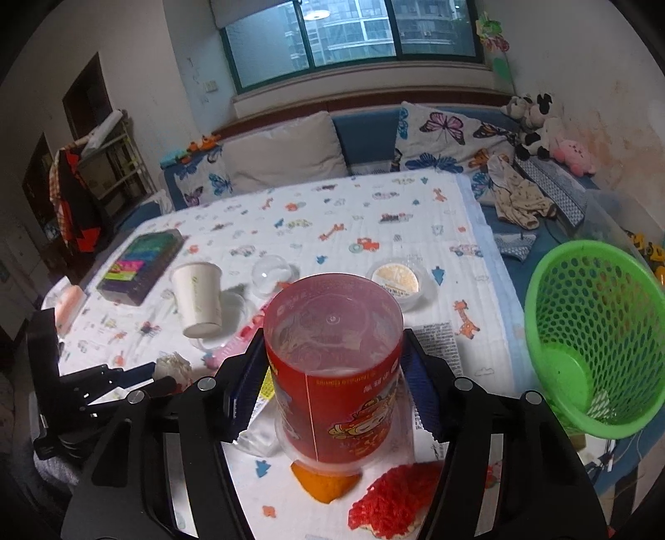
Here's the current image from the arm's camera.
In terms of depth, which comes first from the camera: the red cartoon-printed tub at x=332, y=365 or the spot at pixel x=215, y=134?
The red cartoon-printed tub at x=332, y=365 is nearer.
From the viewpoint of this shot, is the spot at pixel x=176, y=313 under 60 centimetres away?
yes
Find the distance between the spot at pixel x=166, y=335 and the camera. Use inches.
I'd estimate 12.7 inches.
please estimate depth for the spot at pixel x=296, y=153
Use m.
That's 1.106 metres.
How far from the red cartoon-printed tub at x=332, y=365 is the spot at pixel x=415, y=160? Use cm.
approx 114.5 centimetres
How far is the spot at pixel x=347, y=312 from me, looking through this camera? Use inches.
Roughly 3.9 inches from the viewpoint.
